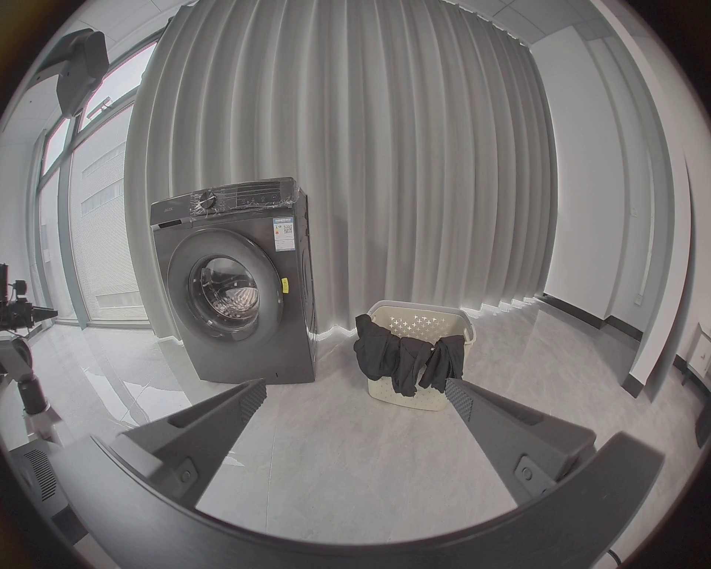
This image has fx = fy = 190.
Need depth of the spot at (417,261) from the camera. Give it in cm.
114.4 centimeters

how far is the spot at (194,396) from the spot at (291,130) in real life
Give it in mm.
1435 millimeters

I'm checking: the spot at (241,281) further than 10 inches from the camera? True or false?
true

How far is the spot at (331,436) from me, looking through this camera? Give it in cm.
56.5 centimeters

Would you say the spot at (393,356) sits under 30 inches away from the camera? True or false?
true

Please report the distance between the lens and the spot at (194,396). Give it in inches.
25.4 inches

